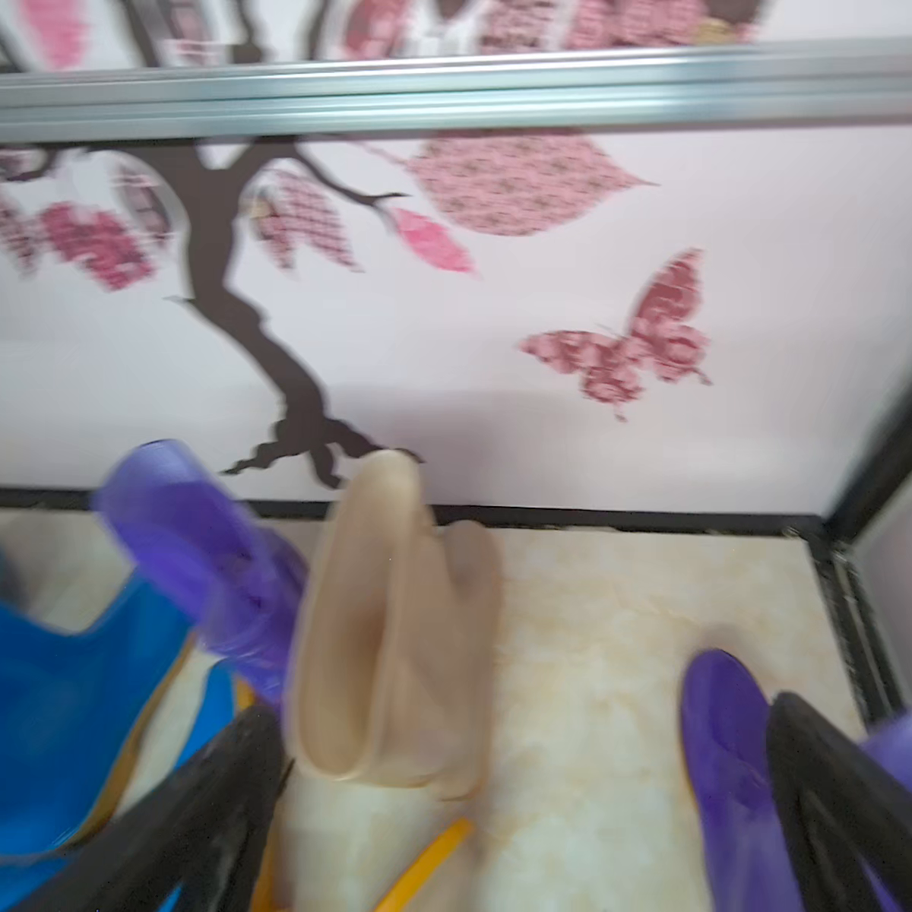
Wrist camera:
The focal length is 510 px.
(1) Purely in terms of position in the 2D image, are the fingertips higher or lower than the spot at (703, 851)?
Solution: Higher
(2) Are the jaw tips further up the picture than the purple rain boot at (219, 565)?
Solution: No
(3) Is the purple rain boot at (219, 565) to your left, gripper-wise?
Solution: Yes
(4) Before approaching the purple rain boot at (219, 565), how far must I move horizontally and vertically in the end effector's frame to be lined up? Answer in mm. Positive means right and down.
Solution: (-186, 116)
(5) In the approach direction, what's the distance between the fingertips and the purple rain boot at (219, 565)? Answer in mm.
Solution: 182
